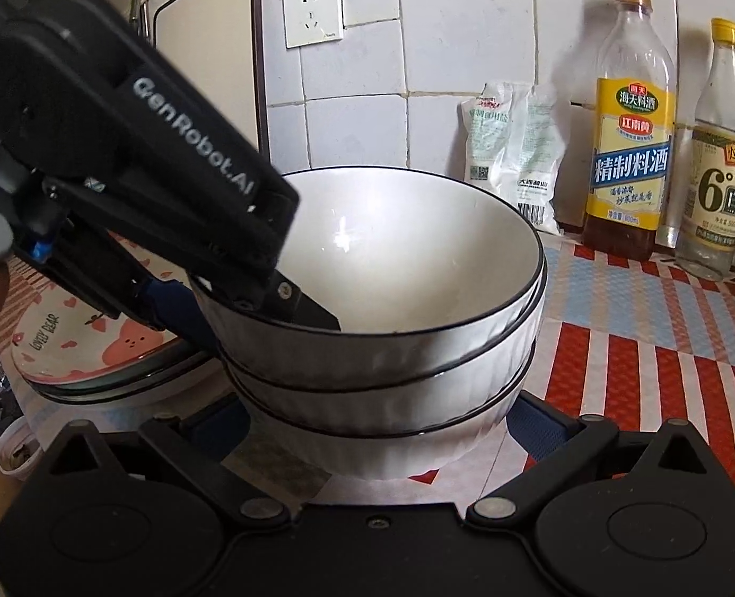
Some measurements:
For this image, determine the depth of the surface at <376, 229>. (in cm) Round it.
It's about 16 cm away.
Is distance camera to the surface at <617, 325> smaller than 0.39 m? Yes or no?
yes
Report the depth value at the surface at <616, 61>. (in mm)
It's 255 mm away.
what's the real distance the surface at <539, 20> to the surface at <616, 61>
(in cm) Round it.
Straight line: 10 cm.
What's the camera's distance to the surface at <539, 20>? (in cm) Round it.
Approximately 30 cm.
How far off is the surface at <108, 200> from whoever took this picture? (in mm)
That's 69 mm.
